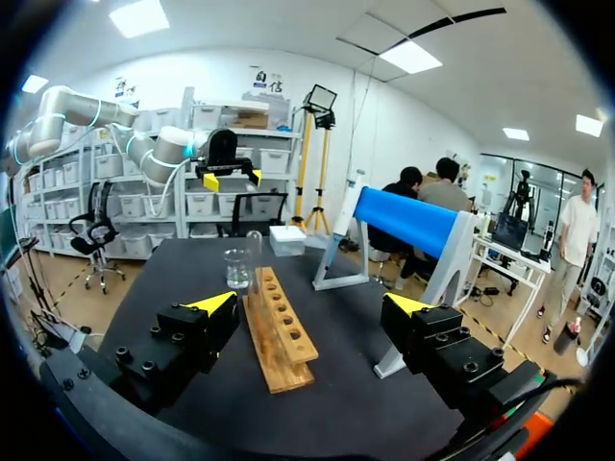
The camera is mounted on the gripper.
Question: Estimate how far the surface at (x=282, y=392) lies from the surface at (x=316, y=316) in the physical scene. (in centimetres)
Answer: 19.6 centimeters

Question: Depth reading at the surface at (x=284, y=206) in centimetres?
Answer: 229.2 centimeters

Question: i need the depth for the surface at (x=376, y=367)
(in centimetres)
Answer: 25.8 centimeters

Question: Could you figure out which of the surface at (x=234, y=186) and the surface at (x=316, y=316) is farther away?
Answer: The surface at (x=234, y=186)

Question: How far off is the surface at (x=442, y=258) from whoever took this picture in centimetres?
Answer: 21.9 centimeters

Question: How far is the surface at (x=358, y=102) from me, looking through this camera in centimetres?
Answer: 244.0 centimeters

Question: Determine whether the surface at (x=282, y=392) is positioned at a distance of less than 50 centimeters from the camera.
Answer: Yes

